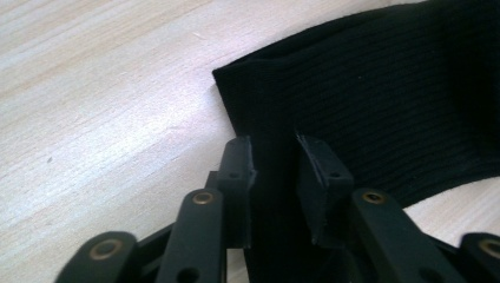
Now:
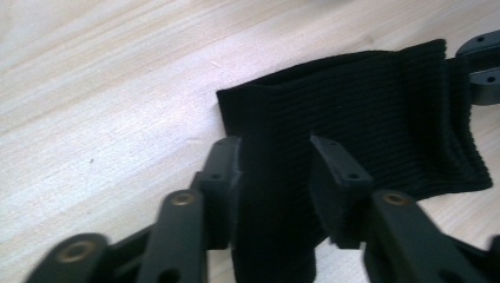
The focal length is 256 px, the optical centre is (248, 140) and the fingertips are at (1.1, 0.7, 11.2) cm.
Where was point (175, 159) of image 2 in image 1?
[153, 154]
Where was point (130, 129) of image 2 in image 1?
[96, 118]
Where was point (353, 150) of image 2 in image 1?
[378, 129]
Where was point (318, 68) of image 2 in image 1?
[332, 32]
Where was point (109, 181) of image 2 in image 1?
[72, 183]
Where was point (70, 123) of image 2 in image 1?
[19, 114]
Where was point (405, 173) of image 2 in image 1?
[449, 152]
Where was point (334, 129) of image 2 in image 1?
[355, 105]
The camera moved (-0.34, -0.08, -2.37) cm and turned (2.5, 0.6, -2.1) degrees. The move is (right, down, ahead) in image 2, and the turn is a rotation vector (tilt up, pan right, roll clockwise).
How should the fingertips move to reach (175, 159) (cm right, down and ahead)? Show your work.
In image 1: (153, 154)
Lens distortion: small
Corrected for the turn = (153, 154) rotated by (-2.5, -0.6, 2.1) degrees = (149, 162)
Shift in x = 149 - 175 = -26 px
Pixels from centre = 149 - 248 = -99 px
Depth = (focal length * move right - pixels from centre * move ahead) / shift = (256 * (-0.34) - (-99) * (-2.37)) / (-26) = (-87.04 - 234.63) / (-26) = -321.67 / (-26) = 12.4 cm
Right of the camera = (x - centre x) * depth / focal length = (175 - 248) * 12.4 / 256 = -3.5 cm
Down from the camera = (y - centre y) * depth / focal length = (159 - 140) * 12.4 / 256 = 0.9 cm
Offset = (right, down, depth) - fingertips = (-3.5, 0.9, 12.4) - (1.1, 0.7, 11.2) = (-4.6, 0.2, 1.2) cm
Is that point where the fingertips would close? maybe
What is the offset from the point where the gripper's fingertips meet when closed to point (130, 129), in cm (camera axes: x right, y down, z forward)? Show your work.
In image 1: (96, 118)
Lens distortion: small
Corrected for the turn = (96, 118) rotated by (-2.5, -0.6, 2.1) degrees = (94, 123)
Shift in x = 94 - 130 = -36 px
Pixels from centre = 94 - 248 = -154 px
Depth = (focal length * move right - pixels from centre * move ahead) / shift = (256 * (-0.34) - (-154) * (-2.37)) / (-36) = (-87.04 - 364.98) / (-36) = -452.02 / (-36) = 12.6 cm
Right of the camera = (x - centre x) * depth / focal length = (130 - 248) * 12.6 / 256 = -5.8 cm
Down from the camera = (y - centre y) * depth / focal length = (129 - 140) * 12.6 / 256 = -0.5 cm
Offset = (right, down, depth) - fingertips = (-5.8, -0.5, 12.6) - (1.1, 0.7, 11.2) = (-6.9, -1.2, 1.4) cm
Is that point where the fingertips would close? no
